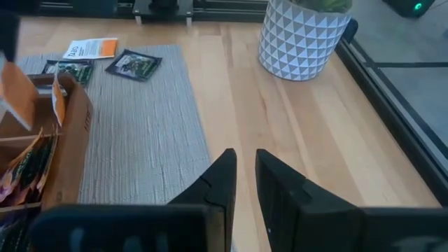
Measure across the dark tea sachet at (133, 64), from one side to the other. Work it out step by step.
Actual size ≈ 7.5 cm
Edge pixels: (114, 60), (154, 70)
Apparent size = √((154 − 114)² + (70 − 60)²) = 41 px
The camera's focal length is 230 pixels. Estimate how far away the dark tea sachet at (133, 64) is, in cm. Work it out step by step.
Distance from the camera = focal length × actual size ÷ apparent size = 230 × 7.5 ÷ 41 = 42.1 cm
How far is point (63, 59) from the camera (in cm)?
38.7
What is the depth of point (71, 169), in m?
0.244
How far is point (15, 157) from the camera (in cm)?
24.8
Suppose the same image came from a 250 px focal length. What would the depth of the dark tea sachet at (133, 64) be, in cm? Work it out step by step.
Distance from the camera = focal length × actual size ÷ apparent size = 250 × 7.5 ÷ 41 = 45.7 cm
